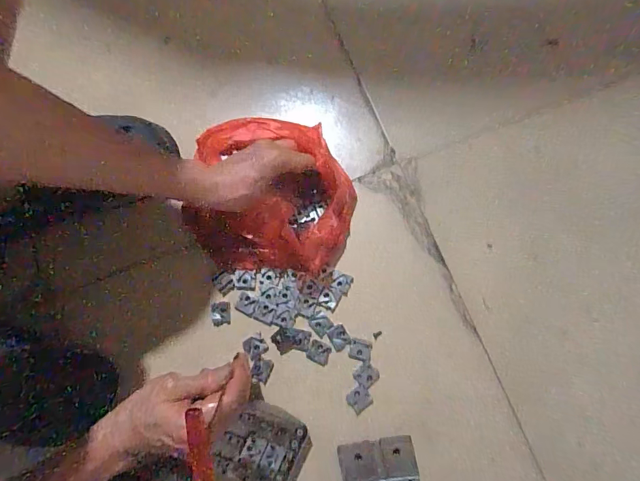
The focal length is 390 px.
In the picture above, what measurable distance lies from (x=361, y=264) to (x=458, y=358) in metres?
0.165

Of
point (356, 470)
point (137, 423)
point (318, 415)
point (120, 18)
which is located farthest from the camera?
point (120, 18)

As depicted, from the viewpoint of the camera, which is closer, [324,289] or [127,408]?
[127,408]

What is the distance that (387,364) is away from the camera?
478 millimetres

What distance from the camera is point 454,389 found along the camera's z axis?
1.562 ft

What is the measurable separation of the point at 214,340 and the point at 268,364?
0.073 m

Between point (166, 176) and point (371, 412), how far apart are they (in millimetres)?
359

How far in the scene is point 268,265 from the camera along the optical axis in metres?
0.499

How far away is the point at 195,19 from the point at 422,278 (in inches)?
21.34

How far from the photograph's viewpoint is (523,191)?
516mm

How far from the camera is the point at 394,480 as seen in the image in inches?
16.03

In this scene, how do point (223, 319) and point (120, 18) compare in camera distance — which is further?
point (120, 18)

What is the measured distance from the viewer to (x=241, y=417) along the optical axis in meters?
0.441

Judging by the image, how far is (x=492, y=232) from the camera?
0.510 m

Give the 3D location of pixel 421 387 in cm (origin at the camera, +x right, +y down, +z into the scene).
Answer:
(12.4, 17.9, 47.7)

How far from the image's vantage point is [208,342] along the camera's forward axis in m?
0.482

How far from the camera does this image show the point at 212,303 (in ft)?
1.628

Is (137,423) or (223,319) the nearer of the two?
(137,423)

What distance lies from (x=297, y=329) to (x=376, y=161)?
0.247 metres

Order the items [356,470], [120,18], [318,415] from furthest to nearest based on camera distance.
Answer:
[120,18] > [318,415] > [356,470]

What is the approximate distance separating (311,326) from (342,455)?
0.147 m

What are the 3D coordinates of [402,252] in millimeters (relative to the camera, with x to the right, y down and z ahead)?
(107, 16, 506)

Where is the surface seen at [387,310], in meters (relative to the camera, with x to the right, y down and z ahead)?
(0.085, 0.088, 0.494)
